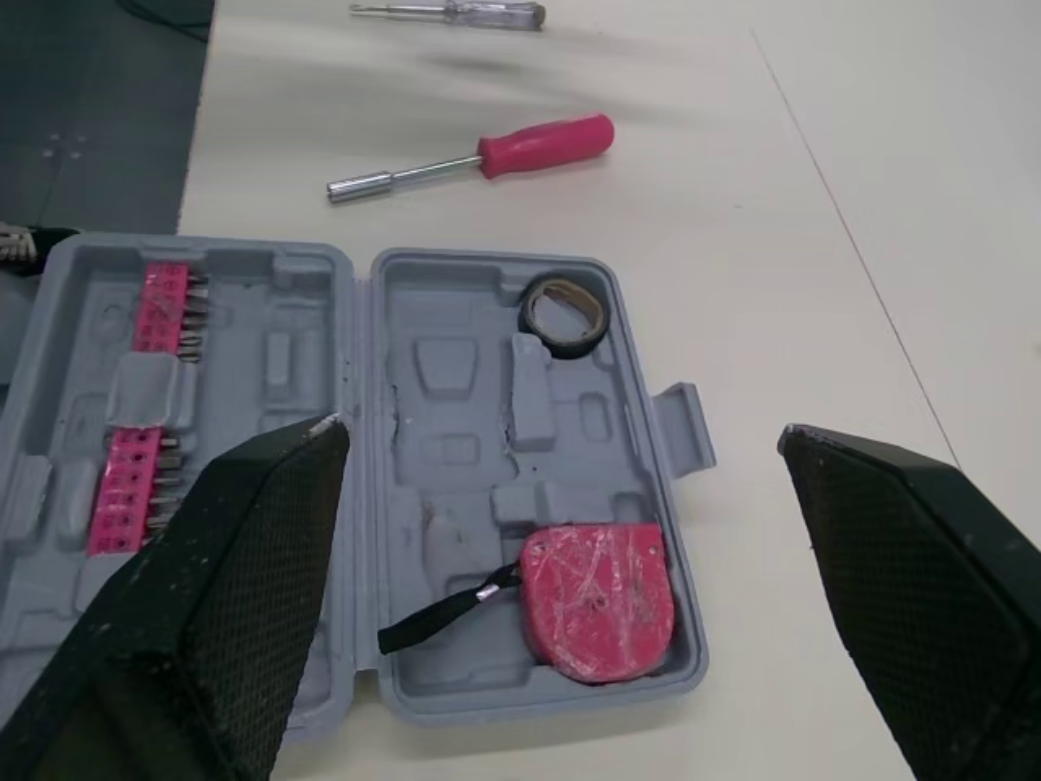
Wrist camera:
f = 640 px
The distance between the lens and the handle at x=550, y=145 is thirty-six centimetres.
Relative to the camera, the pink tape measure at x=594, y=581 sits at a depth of twenty-four centimetres.
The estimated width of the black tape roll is four centimetres.
